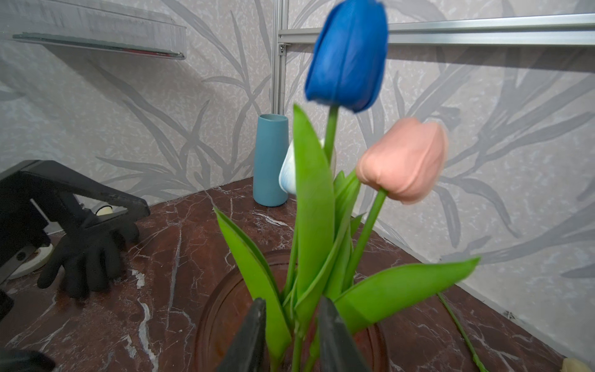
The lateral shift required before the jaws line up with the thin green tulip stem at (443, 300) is 26.8 cm to the right.
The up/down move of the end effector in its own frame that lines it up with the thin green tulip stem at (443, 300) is 24.4 cm down.
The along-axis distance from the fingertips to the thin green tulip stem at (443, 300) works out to 18.6 cm.
